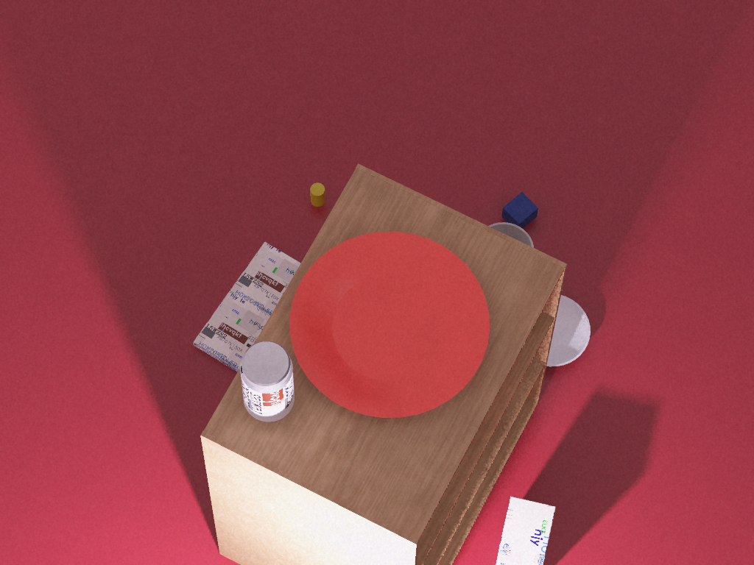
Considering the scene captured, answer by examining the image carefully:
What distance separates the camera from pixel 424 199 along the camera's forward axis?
3290 mm

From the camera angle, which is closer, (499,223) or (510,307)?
(510,307)

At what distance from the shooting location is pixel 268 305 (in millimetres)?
3773

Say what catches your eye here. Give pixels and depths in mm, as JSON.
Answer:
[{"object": "box", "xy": [525, 532], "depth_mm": 3523}, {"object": "plate", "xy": [389, 324], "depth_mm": 3222}]

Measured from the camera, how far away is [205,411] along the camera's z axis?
3727mm

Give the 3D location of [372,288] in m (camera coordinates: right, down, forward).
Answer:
(-0.005, 0.008, 3.240)

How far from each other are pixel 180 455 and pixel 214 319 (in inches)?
8.11

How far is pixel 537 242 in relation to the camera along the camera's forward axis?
150.82 inches

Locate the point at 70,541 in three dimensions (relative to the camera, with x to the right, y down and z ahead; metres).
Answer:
(-0.429, 0.363, 3.652)

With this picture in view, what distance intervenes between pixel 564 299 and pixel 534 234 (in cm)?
12.1

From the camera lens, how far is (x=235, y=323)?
12.342ft

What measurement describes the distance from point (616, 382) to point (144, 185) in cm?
75.3

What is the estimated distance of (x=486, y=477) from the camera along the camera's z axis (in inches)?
145.17

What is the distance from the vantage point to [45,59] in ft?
12.91

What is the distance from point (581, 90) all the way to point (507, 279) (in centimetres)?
74.6

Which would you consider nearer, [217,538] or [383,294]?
[383,294]

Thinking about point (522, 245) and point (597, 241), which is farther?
point (597, 241)

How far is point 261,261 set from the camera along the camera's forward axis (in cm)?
379.9
